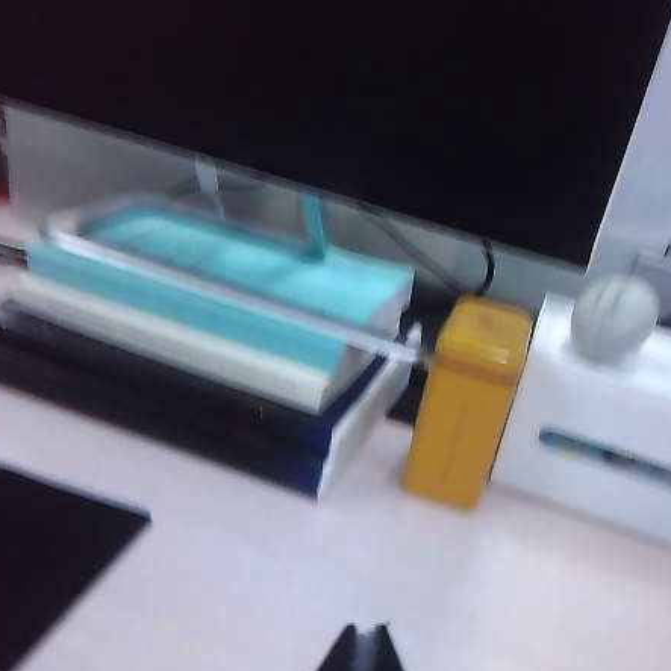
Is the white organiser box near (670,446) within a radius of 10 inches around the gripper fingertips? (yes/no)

No

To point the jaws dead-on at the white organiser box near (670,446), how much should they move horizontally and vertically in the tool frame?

Right by 6.8 inches, down by 8.8 inches

